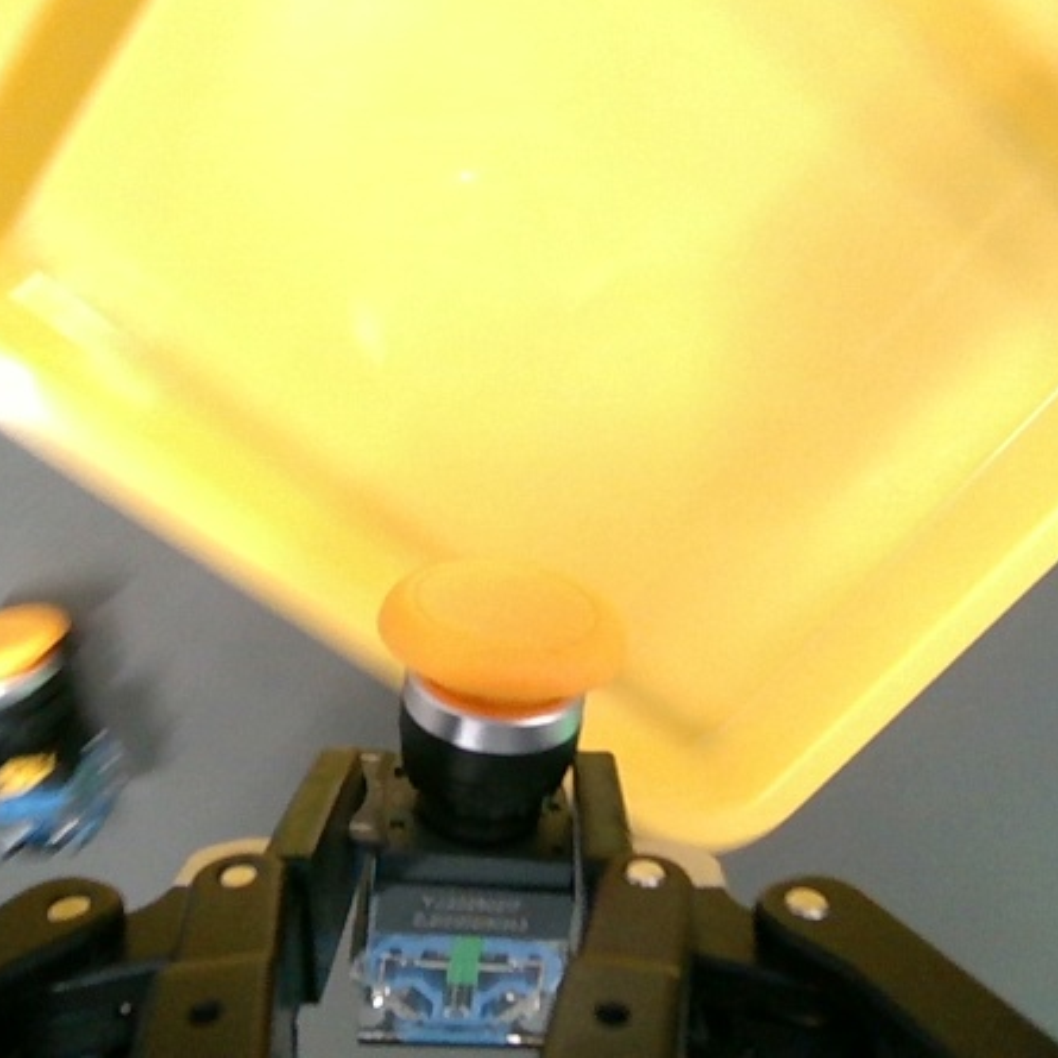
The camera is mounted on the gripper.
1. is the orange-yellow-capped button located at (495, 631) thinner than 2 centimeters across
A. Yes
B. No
B.
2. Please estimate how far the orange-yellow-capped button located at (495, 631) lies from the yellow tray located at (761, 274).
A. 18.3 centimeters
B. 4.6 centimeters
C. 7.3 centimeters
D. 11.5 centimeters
A.
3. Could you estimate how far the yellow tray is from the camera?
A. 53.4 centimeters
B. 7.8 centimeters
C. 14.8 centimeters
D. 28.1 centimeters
D.
